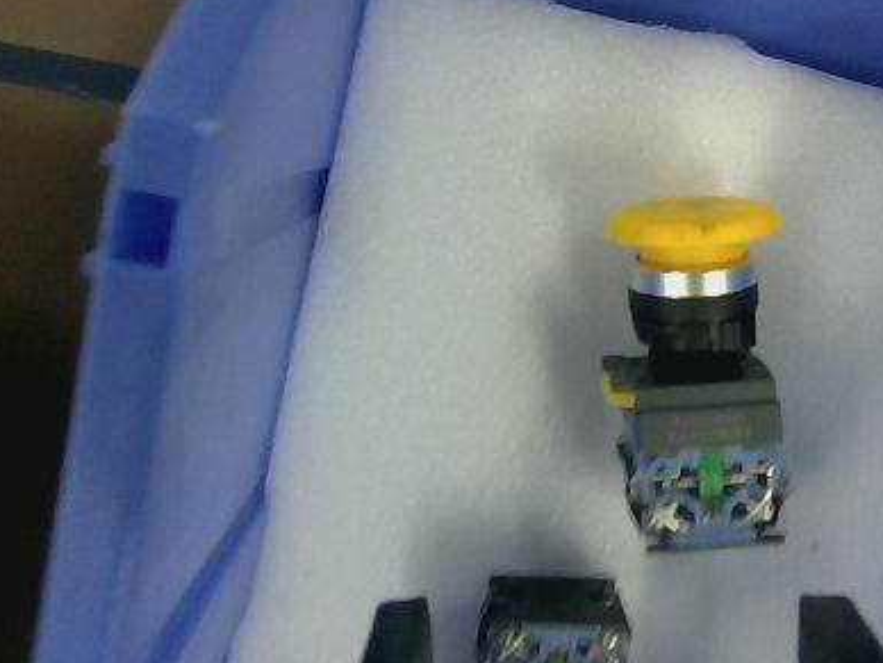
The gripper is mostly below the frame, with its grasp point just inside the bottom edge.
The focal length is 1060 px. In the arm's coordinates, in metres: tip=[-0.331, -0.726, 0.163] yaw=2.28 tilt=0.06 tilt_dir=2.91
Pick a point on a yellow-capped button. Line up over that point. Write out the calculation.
Yellow-capped button: pixel (690, 231)
Where the gripper would land: (562, 464)
Offset right in the image ≈ 0.027 m
Offset up in the image ≈ 0.060 m
Image right, in the arm's axes = (cos(yaw), sin(yaw)) = (cos(2.28), sin(2.28)) = (-0.651, 0.759)
Image up, in the arm's axes = (-sin(yaw), cos(yaw)) = (-0.759, -0.651)
Move = offset right × image right + offset up × image up = 0.027 × (-0.651, 0.759) + 0.060 × (-0.759, -0.651) = (-0.063, -0.019) m
Target = tip + move = (-0.331, -0.726) + (-0.063, -0.019) = (-0.394, -0.745) m
Length of the move = √((-0.063)² + (-0.019)²) = 0.066 m
Lined up already (within 0.02 m)? 0.066 ≥ 0.02, so no
